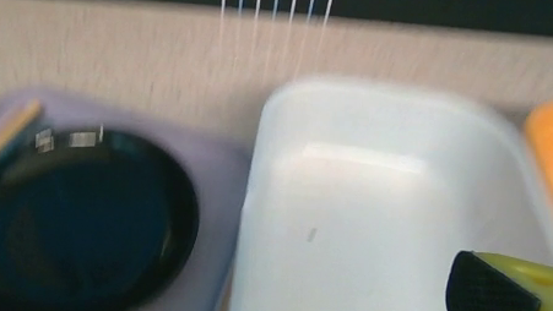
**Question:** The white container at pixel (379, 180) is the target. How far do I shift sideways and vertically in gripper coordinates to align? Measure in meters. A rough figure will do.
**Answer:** You'd move 0.12 meters right and 0.13 meters down.

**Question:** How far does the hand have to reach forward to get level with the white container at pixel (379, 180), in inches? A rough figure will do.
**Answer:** About 8 inches, forward only.

